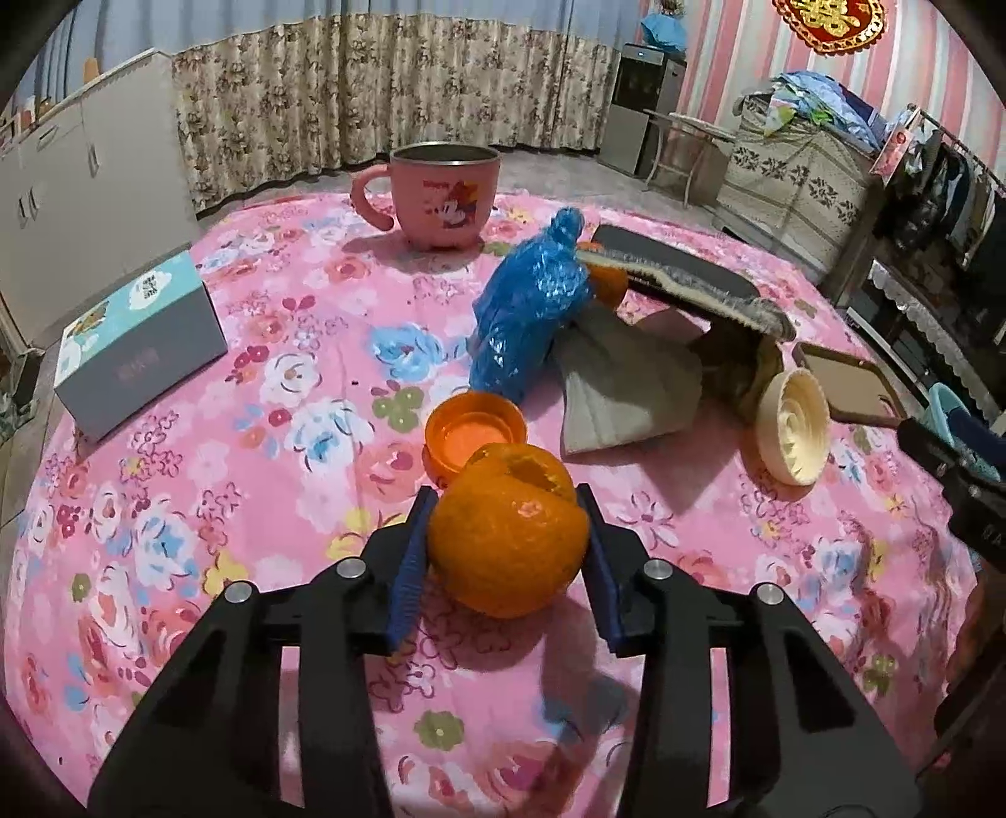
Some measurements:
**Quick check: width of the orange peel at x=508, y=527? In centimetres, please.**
4.0 cm

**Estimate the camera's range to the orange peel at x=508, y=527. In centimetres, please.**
8.6 cm

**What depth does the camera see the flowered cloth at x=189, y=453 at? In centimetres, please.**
13.5 cm

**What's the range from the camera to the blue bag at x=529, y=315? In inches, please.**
6.1 in

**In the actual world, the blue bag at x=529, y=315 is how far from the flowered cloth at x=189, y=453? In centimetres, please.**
16.7 cm

